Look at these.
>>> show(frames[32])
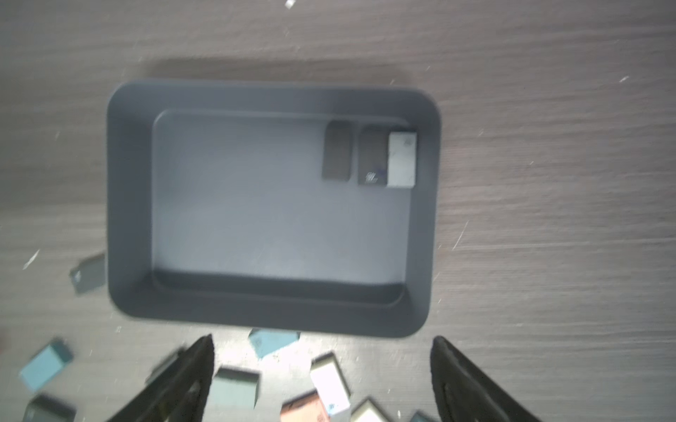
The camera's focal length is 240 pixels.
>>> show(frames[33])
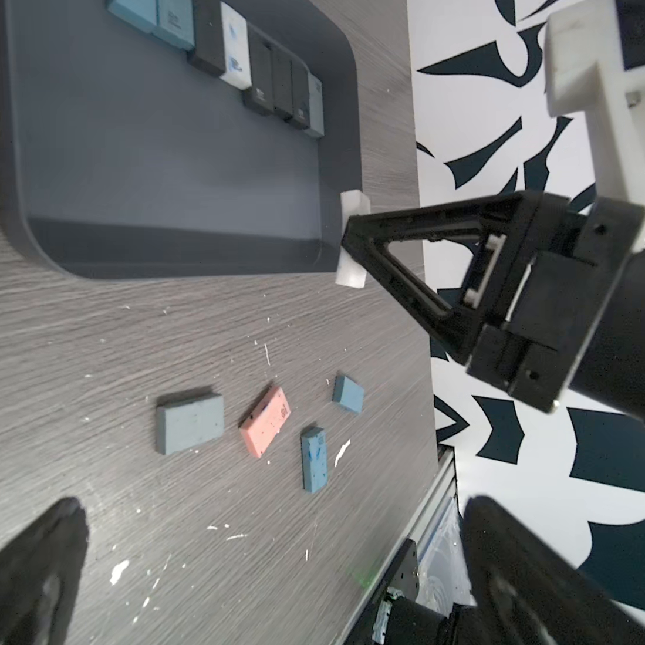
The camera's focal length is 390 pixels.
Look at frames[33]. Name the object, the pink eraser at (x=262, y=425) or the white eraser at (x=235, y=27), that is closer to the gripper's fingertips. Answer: pink eraser
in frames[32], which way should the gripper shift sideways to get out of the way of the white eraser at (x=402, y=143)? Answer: left
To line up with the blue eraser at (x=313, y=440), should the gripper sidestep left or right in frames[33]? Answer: right
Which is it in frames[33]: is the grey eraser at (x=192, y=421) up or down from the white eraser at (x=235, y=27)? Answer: down
